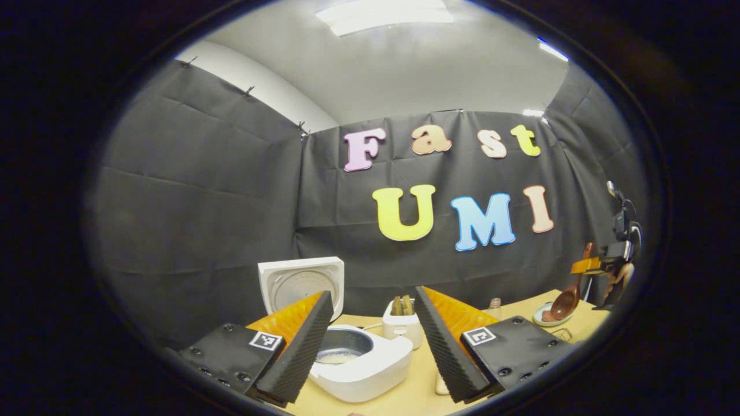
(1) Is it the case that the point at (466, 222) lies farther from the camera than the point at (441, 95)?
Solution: No
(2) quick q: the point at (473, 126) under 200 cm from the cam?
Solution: Yes
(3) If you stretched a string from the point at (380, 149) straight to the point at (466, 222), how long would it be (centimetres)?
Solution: 76.7
